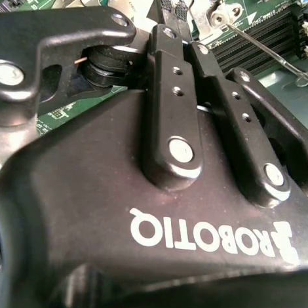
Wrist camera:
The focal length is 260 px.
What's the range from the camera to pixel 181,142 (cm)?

Around 7.6 cm.

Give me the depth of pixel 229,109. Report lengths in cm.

9.7 cm.

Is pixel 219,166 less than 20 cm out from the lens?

Yes

